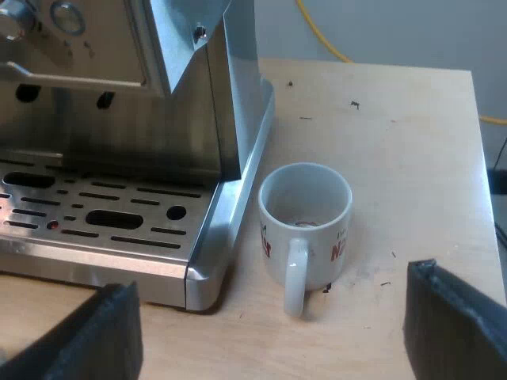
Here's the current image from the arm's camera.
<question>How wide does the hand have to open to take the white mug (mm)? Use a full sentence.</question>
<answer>A gripper closing on the white mug needs an opening of about 75 mm.</answer>
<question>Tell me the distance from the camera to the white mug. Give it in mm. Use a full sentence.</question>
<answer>The scene depth at the white mug is 465 mm.</answer>
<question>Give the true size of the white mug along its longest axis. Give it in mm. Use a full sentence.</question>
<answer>At its longest, the white mug measures roughly 119 mm.</answer>
